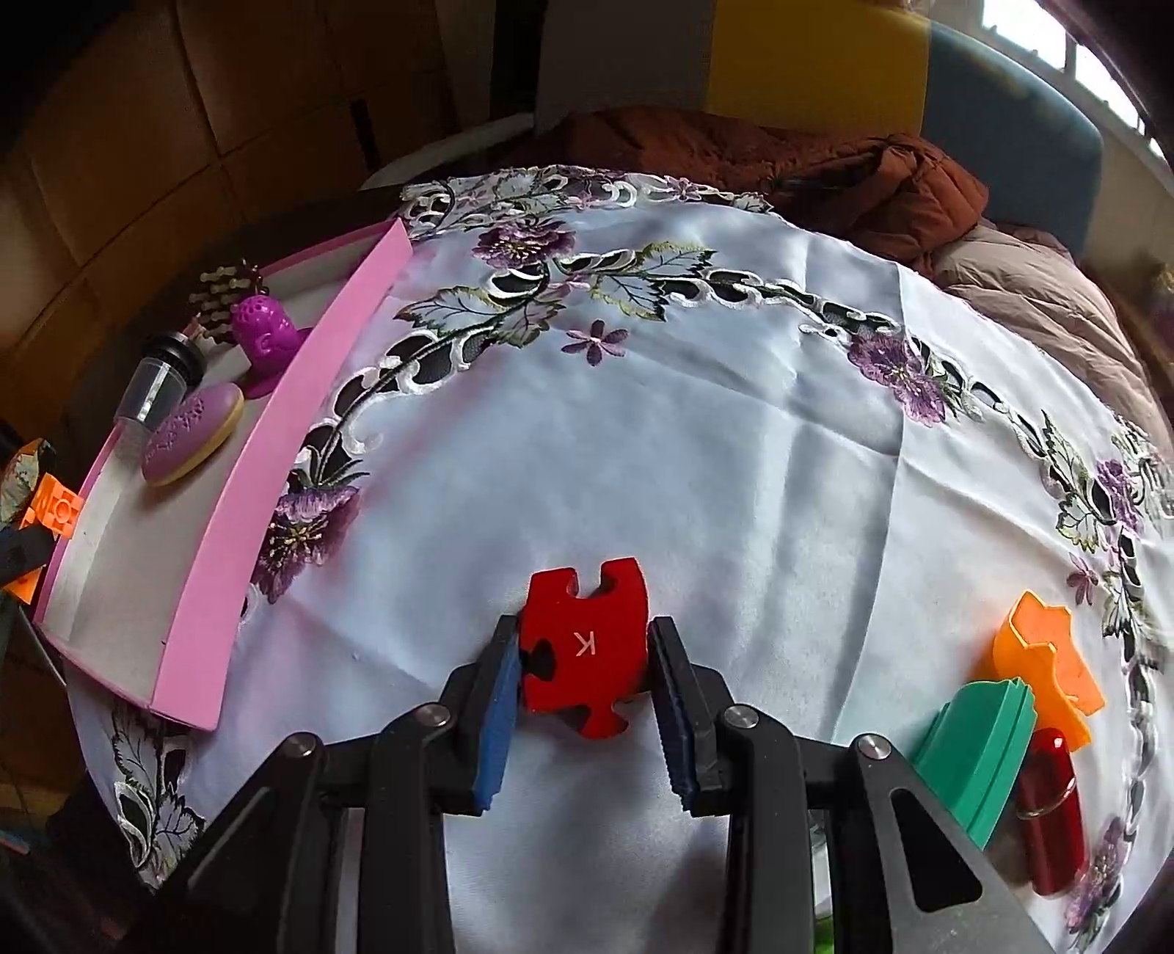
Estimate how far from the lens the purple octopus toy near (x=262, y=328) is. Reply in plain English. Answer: The purple octopus toy near (x=262, y=328) has a depth from the camera of 17.7 centimetres.
